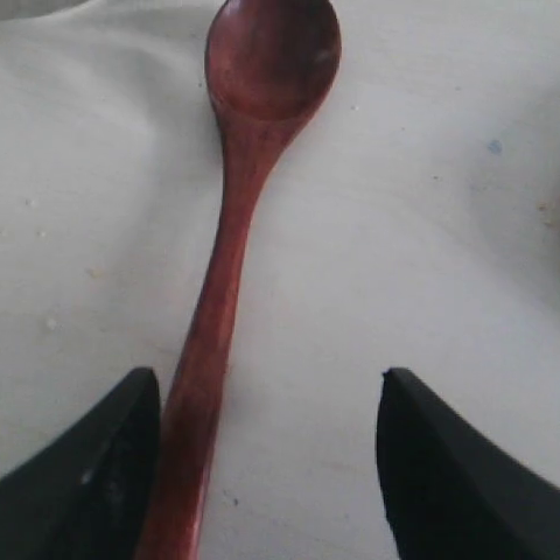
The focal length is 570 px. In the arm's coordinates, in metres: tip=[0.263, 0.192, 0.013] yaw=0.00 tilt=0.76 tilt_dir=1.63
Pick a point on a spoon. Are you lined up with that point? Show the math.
Spoon: pixel (272, 49)
Spot straight below the gripper: (275, 424)
Gap right in the picture ≈ -0.002 m
Gap up in the picture ≈ 0.115 m
Picture right, in the arm's axes = (cos(yaw), sin(yaw)) = (cos(0.00), sin(0.00)) = (1.000, 0.000)
Picture up, in the arm's axes = (-sin(yaw), cos(yaw)) = (0.000, 1.000)
Move = gap right × picture right + gap up × picture up = -0.002 × (1.000, 0.000) + 0.115 × (0.000, 1.000) = (-0.002, 0.115) m
New position = tip + move = (0.263, 0.192) + (-0.002, 0.115) = (0.261, 0.307) m
Length of the move = √((-0.002)² + 0.115²) = 0.115 m
Lined up (within 0.02 m)? 0.115 ≥ 0.02, so no
